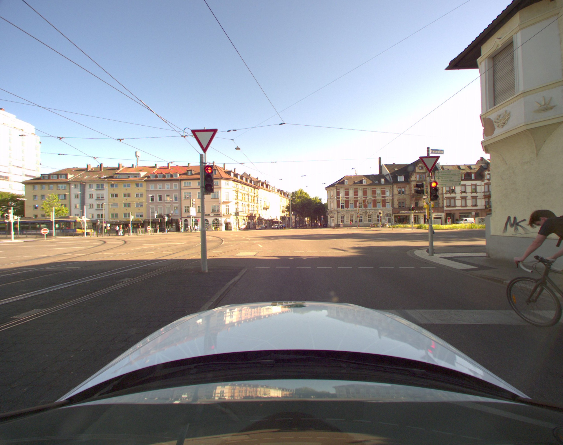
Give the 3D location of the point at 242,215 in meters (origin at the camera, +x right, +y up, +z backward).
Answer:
(-13.14, 1.76, -64.39)

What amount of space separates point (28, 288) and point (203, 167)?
4.91m

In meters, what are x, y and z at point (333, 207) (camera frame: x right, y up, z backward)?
(13.26, 3.83, -58.60)

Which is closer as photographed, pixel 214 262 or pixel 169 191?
pixel 214 262

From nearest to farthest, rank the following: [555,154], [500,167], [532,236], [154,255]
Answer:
[532,236] < [555,154] < [500,167] < [154,255]

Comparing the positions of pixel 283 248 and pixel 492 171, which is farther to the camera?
pixel 283 248

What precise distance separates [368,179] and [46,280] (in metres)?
63.4

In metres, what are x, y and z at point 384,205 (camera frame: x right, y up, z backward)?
(26.94, 4.31, -57.31)

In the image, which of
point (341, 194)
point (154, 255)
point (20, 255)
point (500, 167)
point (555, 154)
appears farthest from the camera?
point (341, 194)

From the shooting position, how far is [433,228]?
2838cm

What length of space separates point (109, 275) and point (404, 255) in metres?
10.9

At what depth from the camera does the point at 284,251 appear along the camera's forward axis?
10.3 meters

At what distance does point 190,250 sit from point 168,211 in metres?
54.6

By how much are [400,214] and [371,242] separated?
49943 mm

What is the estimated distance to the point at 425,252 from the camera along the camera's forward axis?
32.3 ft

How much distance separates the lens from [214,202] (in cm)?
5805

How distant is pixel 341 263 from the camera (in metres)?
7.71

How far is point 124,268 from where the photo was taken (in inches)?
278

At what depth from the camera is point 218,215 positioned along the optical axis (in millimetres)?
57951

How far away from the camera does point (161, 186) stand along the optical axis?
191 ft

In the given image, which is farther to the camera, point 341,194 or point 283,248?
point 341,194

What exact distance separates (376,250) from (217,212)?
52747 millimetres

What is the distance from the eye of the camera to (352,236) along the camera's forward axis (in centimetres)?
1962
